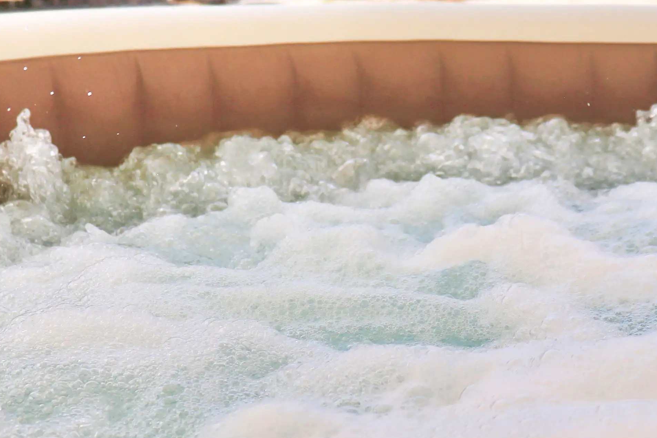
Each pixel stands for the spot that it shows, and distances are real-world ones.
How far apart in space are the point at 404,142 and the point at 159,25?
0.59 metres

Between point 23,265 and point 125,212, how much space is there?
36 centimetres

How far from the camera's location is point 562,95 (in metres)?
2.26

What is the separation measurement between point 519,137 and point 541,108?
0.43ft

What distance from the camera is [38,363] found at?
4.24ft

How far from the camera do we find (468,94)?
2.30 m

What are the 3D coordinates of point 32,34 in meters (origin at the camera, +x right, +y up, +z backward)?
(-0.60, 0.37, -2.08)

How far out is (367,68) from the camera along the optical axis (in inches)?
90.8

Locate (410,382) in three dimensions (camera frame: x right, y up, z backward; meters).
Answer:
(0.10, -0.19, -1.21)

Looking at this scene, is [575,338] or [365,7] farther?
[365,7]

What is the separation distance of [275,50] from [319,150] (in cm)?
25

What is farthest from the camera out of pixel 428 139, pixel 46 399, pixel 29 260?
pixel 428 139

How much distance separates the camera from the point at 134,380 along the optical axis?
1.24 m

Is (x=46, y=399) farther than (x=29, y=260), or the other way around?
(x=29, y=260)

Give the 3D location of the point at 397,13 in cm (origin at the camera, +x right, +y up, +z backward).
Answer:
(16, 47, -233)

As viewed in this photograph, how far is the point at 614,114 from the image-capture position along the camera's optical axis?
224 centimetres

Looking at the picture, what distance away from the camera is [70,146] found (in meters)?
2.10

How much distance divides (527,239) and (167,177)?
0.80 meters

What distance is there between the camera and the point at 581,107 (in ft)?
7.38

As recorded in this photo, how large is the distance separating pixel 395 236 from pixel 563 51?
29.7 inches

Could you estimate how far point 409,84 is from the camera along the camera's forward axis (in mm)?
2303

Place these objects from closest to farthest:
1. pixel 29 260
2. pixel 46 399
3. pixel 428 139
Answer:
pixel 46 399 → pixel 29 260 → pixel 428 139
